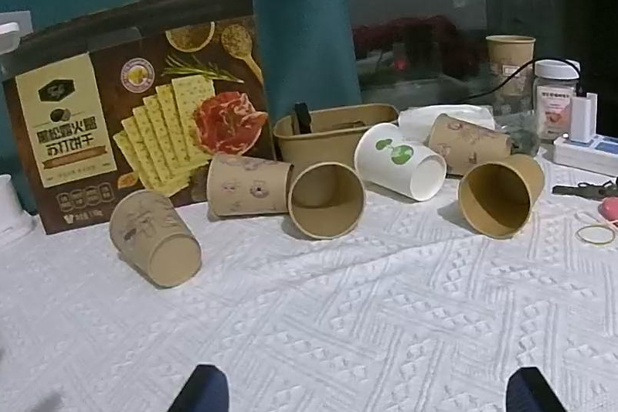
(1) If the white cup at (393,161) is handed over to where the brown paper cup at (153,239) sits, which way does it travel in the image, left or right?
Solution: left
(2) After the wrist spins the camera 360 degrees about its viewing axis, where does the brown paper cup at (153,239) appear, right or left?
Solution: left
